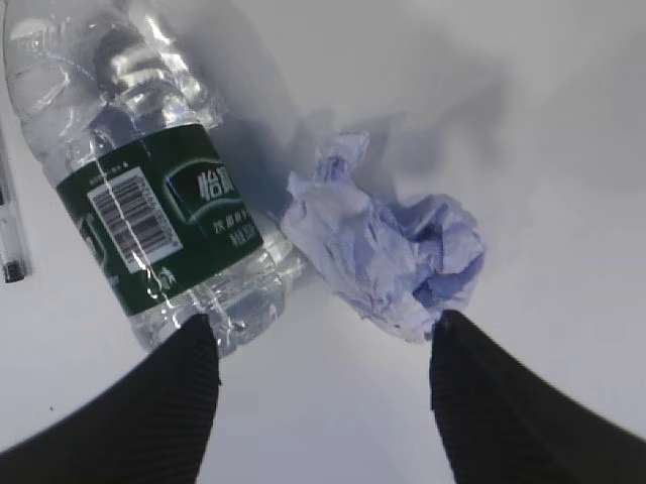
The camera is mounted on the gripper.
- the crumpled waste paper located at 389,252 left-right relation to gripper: right
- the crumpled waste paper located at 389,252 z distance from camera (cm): 16
